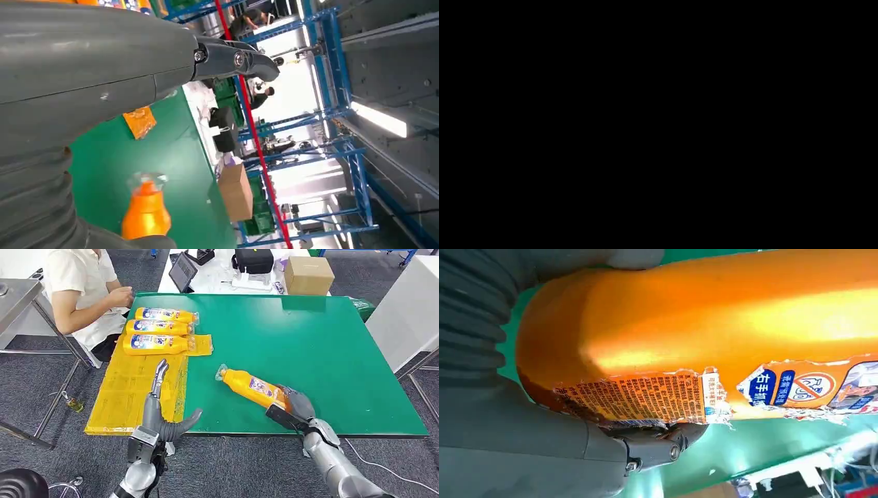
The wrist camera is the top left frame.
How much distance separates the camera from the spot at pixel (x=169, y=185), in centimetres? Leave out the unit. 65.5
